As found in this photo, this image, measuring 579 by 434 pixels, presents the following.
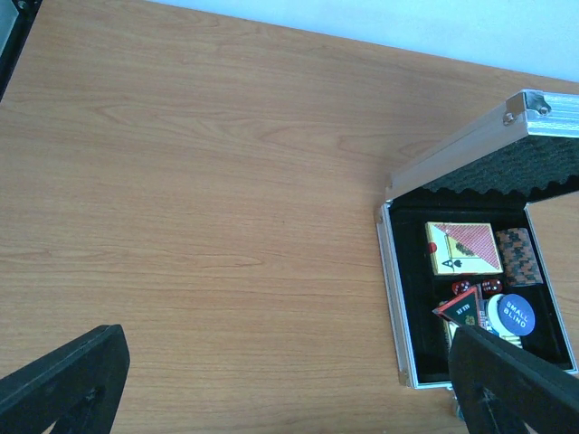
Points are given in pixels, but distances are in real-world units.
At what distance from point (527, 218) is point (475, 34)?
314mm

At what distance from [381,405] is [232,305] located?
190mm

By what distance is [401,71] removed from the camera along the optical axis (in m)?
0.558

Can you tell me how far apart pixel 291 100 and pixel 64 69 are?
295 mm

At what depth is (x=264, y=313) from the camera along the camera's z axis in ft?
1.260

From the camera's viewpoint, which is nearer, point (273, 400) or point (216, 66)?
point (273, 400)

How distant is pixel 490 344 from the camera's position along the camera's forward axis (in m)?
0.079

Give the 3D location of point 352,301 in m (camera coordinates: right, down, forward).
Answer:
(0.076, 0.095, 0.408)

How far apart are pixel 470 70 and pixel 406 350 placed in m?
0.483

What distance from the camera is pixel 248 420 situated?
34.4cm

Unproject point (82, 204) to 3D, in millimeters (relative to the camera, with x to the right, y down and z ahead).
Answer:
(-224, -16, 388)

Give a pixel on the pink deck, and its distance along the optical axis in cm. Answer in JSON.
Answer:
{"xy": [463, 247], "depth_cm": 43.1}

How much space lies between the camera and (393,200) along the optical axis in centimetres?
42.4

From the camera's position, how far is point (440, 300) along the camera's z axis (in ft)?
1.343

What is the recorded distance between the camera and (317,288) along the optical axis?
1.330 feet

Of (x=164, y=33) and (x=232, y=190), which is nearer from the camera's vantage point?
(x=232, y=190)

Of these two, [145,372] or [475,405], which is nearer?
[475,405]

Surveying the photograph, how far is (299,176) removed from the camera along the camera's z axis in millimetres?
453
